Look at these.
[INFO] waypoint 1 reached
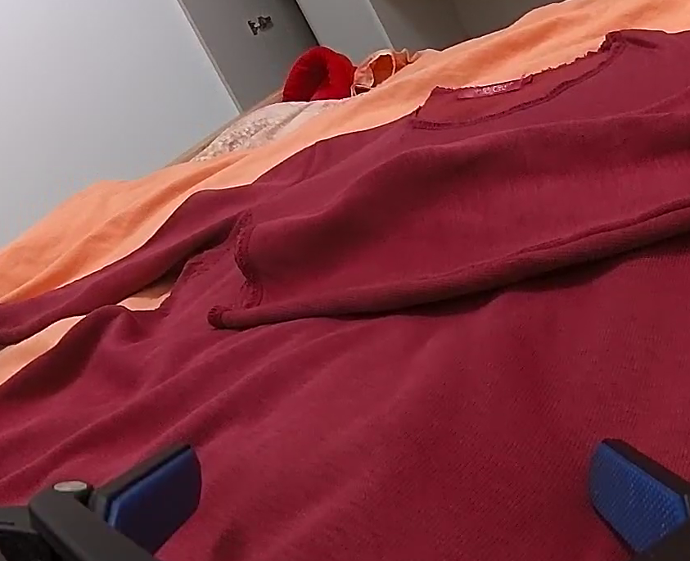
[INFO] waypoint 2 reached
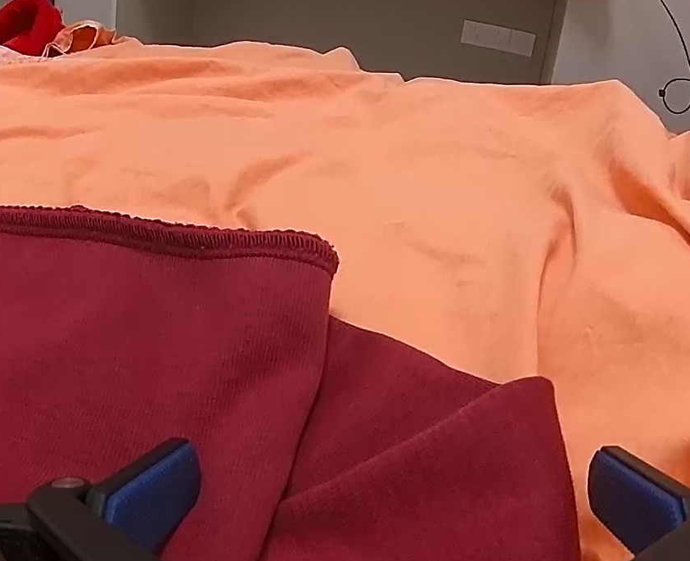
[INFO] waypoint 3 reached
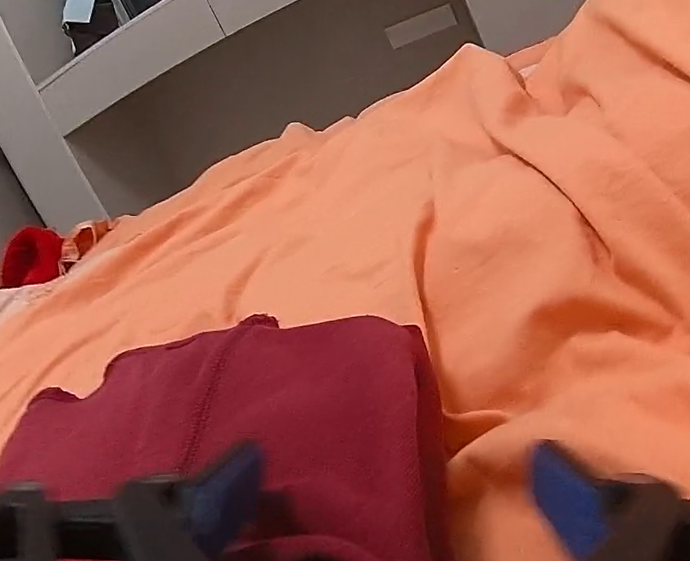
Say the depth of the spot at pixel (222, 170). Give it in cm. Estimated at 127.4 centimeters.
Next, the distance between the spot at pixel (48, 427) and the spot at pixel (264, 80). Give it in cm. ~218.4 centimeters
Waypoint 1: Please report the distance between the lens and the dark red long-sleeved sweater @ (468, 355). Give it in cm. Depth: 18.1 centimeters.
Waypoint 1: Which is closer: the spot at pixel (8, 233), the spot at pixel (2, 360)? The spot at pixel (2, 360).
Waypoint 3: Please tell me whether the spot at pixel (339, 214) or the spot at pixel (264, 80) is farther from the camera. The spot at pixel (264, 80), it's more distant.
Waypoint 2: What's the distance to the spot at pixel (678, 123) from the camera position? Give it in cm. 143.8 centimeters from the camera.
